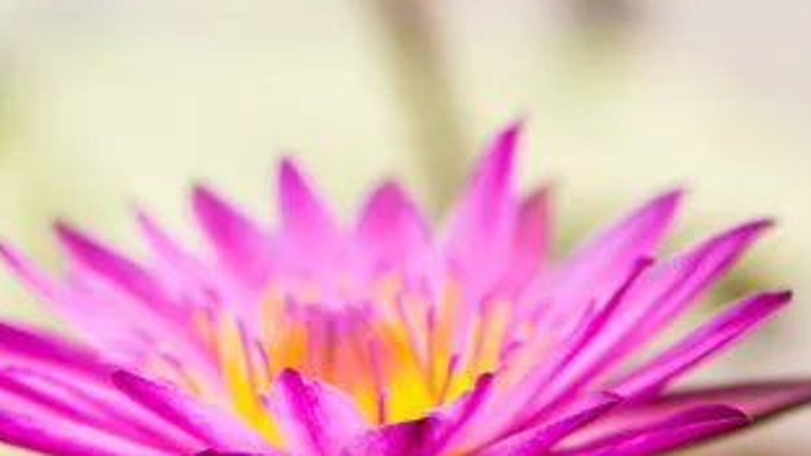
### So how far away from us is the yellow flower center in this picture?
[A] 36 cm [B] 55 cm [C] 23 cm
A

### Compute the depth of the water lily bloom in camera coordinates.
[A] 36 cm [B] 18 cm
A

### How far is the water lily bloom at pixel <343, 384> to pixel <496, 247>?
[A] 18 cm [B] 6 cm [C] 10 cm [D] 3 cm
D

### I'd like the distance from the camera to pixel <252, 291>.
[A] 109 cm [B] 38 cm [C] 64 cm [D] 186 cm
B

### I'd like the distance from the camera to pixel <366, 265>.
[A] 19 cm [B] 9 cm [C] 38 cm [D] 77 cm
C

### is pixel <496, 247> further away than 30 cm from cam
[A] No [B] Yes
B

### Please tell me the depth of pixel <156, 345> as seen from the camera.
[A] 71 cm [B] 51 cm [C] 36 cm [D] 26 cm
C

